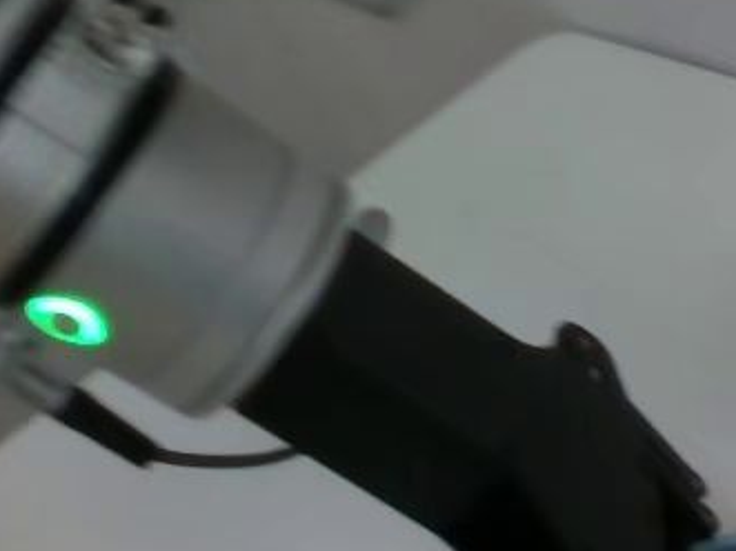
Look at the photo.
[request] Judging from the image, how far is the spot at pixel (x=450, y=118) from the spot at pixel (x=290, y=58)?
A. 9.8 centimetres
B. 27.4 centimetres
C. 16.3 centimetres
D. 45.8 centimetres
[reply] D
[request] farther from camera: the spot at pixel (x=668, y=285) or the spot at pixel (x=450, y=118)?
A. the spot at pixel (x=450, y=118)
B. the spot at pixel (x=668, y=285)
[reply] A
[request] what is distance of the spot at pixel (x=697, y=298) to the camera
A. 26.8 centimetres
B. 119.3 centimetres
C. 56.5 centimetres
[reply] C
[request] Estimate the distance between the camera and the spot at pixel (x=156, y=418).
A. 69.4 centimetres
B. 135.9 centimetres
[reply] A
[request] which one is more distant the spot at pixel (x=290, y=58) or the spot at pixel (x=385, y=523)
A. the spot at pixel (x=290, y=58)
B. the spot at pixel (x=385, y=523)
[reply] A
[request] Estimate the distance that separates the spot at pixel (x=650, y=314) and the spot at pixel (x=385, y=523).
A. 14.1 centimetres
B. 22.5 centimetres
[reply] A
